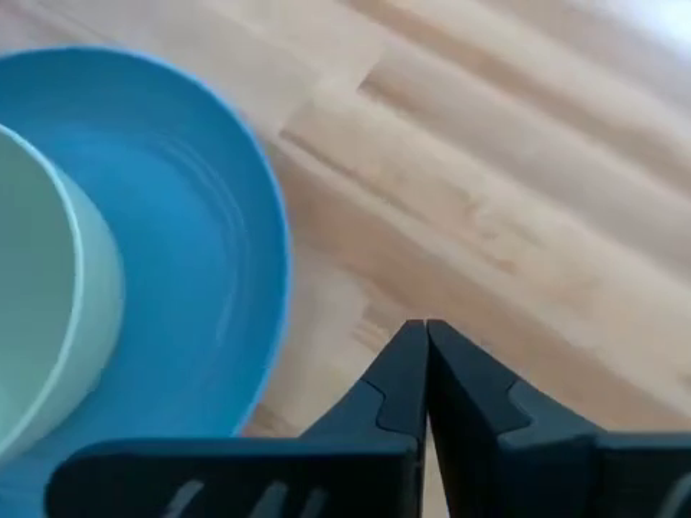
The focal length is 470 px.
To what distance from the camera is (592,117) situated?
0.255 m

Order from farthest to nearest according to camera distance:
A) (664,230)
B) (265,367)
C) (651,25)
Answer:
(651,25), (664,230), (265,367)

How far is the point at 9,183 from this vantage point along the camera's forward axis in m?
0.217

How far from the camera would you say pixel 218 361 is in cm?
24.5

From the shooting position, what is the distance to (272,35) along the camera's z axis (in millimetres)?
289

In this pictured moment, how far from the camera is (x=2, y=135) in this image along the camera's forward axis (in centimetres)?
19.4

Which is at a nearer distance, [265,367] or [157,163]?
[265,367]

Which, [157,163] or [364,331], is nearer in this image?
[364,331]

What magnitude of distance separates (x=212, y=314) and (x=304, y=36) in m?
0.174

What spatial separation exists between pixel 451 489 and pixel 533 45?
0.267 m

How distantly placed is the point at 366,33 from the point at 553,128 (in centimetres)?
12.5

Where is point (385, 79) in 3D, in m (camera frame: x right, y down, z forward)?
(0.024, -0.106, 0.275)

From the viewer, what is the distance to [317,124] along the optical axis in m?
0.274

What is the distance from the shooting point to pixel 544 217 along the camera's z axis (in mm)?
246

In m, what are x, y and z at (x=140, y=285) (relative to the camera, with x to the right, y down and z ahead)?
(-0.110, 0.014, 0.261)

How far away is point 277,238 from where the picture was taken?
232mm

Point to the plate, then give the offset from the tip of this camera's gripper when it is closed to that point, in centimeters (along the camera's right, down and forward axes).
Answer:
(210, 246), offset (-9.2, -2.5, 15.2)

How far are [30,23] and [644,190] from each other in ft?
1.260
